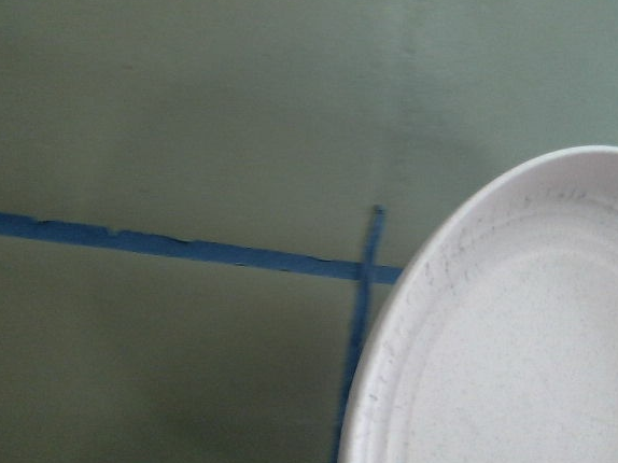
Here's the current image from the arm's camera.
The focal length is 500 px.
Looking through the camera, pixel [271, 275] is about 26.3 centimetres away.
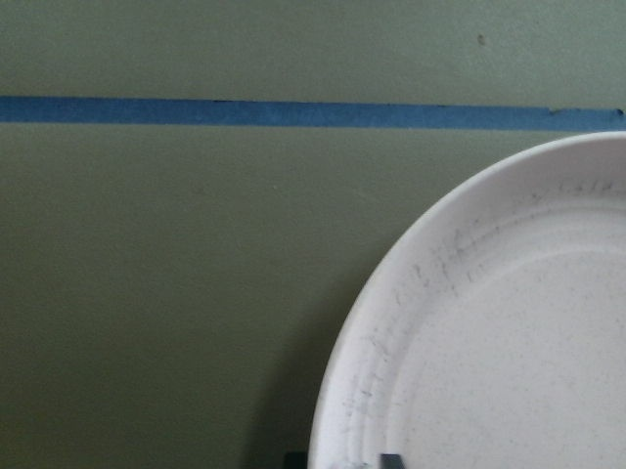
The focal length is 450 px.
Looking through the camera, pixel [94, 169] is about 16.7 centimetres away.
